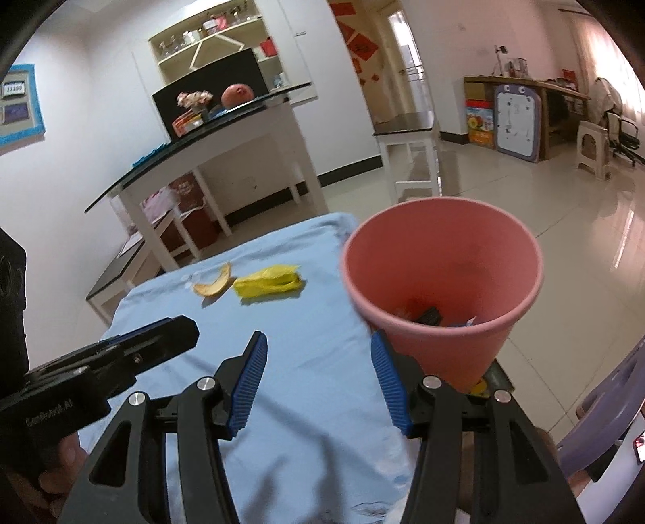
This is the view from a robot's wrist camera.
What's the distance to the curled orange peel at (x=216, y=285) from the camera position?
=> 36.8 cm from the camera.
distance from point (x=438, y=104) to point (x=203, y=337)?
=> Straight line: 298.4 cm.
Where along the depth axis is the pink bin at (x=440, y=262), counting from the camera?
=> Estimated at 34.9 cm.
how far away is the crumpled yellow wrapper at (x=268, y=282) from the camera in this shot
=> It's about 30.8 cm away.
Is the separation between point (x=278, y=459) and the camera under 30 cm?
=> Yes
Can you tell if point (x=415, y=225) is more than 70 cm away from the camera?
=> No
